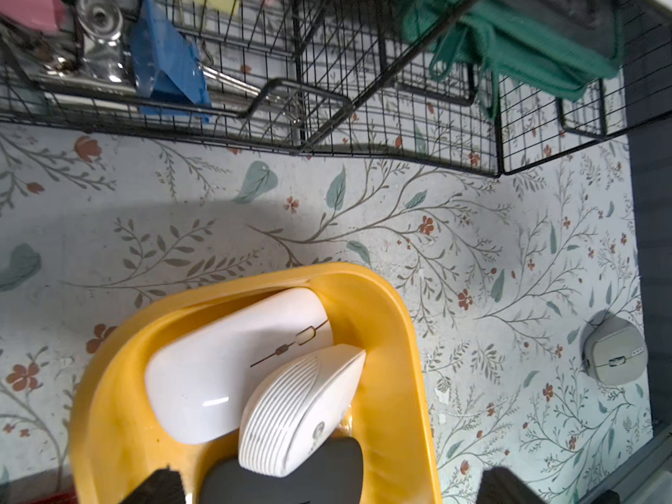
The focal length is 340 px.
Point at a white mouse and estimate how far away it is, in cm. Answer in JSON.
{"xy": [207, 370], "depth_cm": 17.6}
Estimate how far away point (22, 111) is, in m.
0.161
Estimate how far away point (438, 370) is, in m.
0.290
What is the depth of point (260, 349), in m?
0.188
